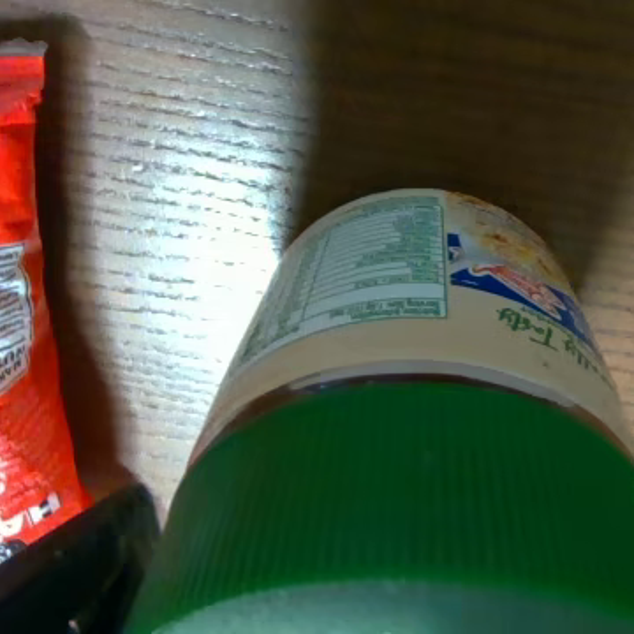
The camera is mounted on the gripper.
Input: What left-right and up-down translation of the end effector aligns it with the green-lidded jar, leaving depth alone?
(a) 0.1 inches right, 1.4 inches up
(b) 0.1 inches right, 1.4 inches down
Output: (a)
